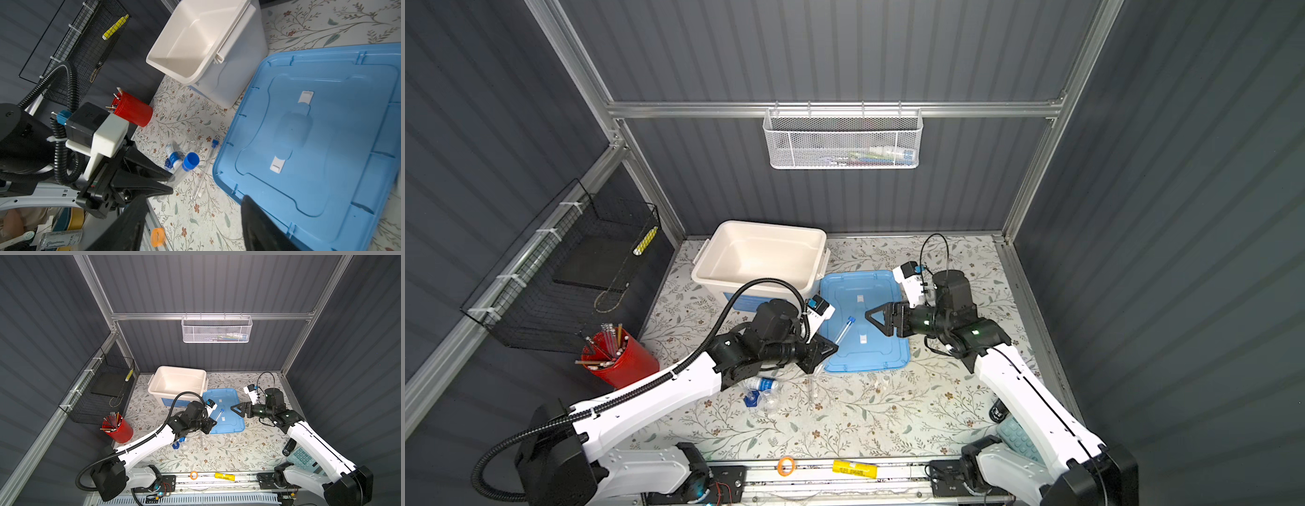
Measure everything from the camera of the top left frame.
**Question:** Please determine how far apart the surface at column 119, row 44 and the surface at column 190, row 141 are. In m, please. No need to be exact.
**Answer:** 0.53 m.

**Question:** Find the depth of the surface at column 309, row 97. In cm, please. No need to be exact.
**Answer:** 27 cm.

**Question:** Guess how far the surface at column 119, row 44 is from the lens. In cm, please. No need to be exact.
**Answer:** 63 cm.

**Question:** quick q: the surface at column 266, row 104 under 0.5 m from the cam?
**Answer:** Yes.

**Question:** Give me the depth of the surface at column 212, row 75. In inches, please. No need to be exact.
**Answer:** 11 in.

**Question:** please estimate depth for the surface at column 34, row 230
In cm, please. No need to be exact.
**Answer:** 96 cm.

